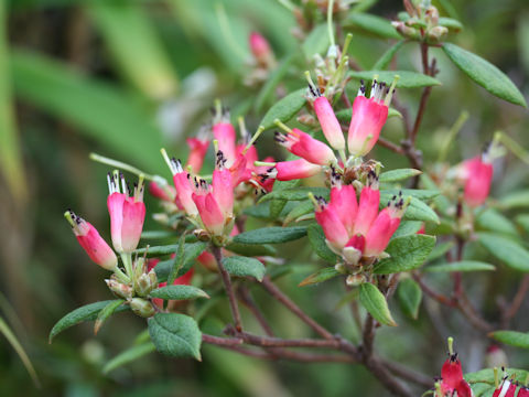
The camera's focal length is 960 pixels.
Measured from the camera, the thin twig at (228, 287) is 276 millimeters away.
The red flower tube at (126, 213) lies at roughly 269 millimeters from the camera.
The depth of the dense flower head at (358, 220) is 252 millimeters.
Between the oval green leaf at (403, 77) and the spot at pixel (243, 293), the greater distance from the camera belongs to the spot at pixel (243, 293).
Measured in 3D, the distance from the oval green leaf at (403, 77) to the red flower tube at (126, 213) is 89 millimeters.
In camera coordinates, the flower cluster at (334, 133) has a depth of 264 millimeters.
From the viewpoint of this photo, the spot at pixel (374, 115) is 262 millimeters away.
